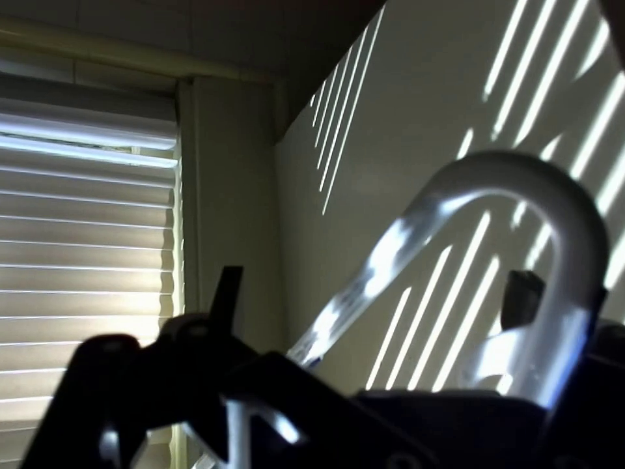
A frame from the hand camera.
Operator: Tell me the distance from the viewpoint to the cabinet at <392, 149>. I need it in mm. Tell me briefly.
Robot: It's roughly 317 mm from the lens.
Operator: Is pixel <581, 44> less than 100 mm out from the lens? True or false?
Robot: False
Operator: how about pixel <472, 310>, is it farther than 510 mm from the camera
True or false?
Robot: False
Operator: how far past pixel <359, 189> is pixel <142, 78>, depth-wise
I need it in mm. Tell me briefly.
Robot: 129 mm, approximately.
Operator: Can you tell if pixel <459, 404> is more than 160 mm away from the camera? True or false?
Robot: False
